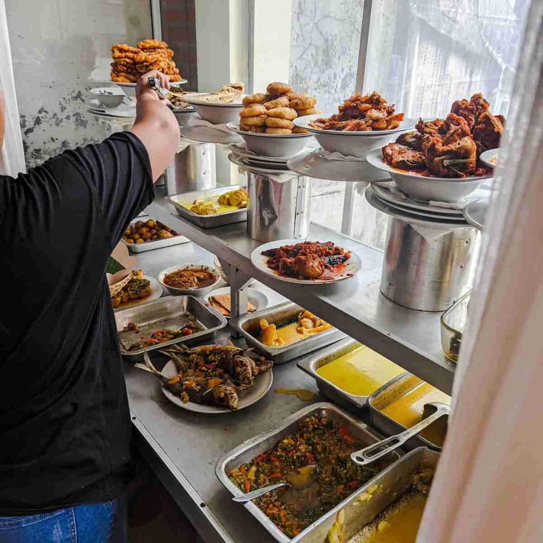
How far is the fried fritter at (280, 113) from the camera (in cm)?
137.8
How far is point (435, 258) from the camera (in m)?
1.094
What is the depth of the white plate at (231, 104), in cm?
164.1
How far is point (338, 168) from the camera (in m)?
1.211
